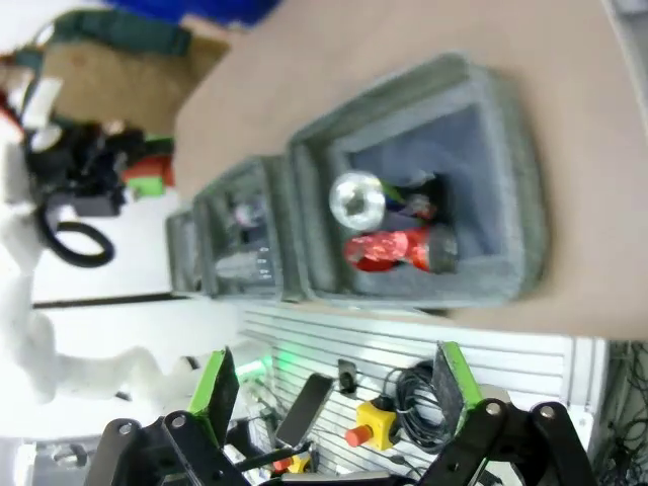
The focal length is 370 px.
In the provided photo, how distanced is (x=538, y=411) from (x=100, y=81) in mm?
1404

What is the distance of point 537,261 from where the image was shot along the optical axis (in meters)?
0.268

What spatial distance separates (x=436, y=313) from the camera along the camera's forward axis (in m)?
0.395

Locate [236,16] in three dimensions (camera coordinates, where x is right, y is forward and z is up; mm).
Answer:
(-190, 669, 502)

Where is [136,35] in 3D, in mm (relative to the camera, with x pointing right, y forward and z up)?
(-685, 1059, 778)

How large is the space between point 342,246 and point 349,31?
320mm

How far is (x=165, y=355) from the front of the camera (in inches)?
59.61

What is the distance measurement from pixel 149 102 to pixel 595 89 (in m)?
1.319

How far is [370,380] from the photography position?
69.9cm

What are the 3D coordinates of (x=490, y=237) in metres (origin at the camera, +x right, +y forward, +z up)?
(0.166, 0.343, 0.013)

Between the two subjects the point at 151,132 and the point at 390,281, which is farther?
the point at 151,132

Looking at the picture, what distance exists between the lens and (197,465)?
83 millimetres

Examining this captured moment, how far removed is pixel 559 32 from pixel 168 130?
1.342 meters

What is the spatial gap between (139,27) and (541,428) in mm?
1497

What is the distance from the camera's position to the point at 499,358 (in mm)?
472

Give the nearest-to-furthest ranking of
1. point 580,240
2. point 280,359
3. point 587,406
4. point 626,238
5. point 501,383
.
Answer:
point 626,238
point 580,240
point 587,406
point 501,383
point 280,359

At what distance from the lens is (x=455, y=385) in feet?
0.398

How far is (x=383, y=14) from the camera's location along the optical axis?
430mm

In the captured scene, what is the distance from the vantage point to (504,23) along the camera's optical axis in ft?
0.996

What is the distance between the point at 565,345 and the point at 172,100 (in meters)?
1.342

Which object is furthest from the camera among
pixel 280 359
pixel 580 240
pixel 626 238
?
pixel 280 359

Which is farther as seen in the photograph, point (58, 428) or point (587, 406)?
point (58, 428)

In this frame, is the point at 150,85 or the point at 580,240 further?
the point at 150,85
